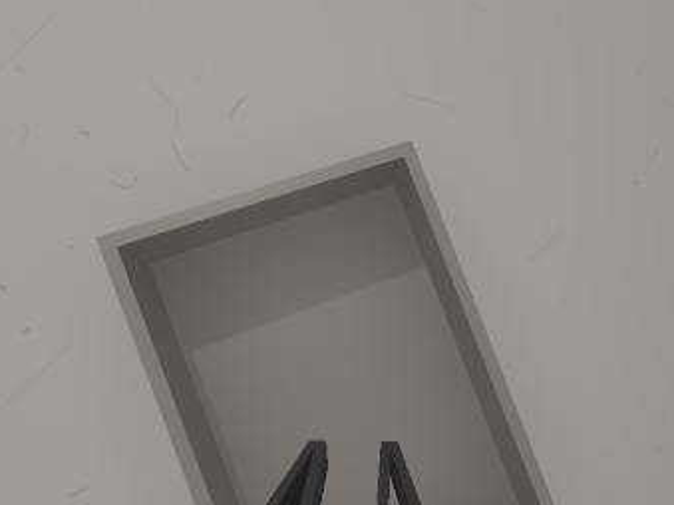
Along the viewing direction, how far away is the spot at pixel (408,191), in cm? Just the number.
17.0
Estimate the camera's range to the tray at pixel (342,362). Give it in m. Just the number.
0.171
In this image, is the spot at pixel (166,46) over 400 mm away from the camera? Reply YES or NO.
NO
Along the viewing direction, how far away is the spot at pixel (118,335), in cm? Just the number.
17.6
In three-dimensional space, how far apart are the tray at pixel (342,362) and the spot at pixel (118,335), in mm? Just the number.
80
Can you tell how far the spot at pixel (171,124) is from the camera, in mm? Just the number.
193
